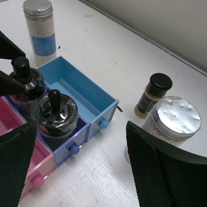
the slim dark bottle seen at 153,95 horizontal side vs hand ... right
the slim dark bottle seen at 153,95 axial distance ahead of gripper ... 13.6 cm
